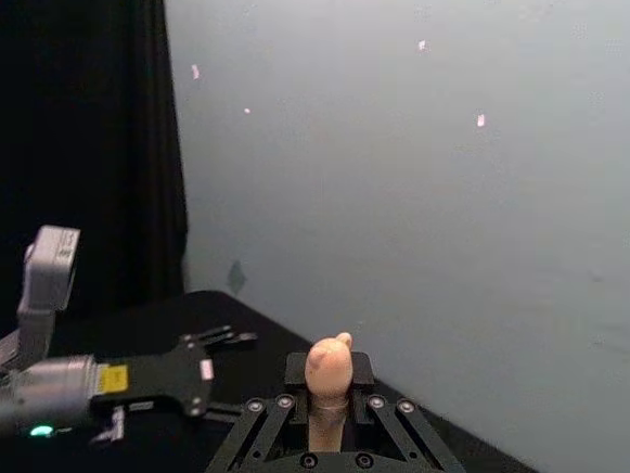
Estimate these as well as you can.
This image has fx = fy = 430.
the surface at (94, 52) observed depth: 86.8 centimetres
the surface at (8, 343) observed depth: 30.7 centimetres
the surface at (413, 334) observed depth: 56.1 centimetres
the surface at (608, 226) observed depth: 38.1 centimetres
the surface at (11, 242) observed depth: 84.5 centimetres
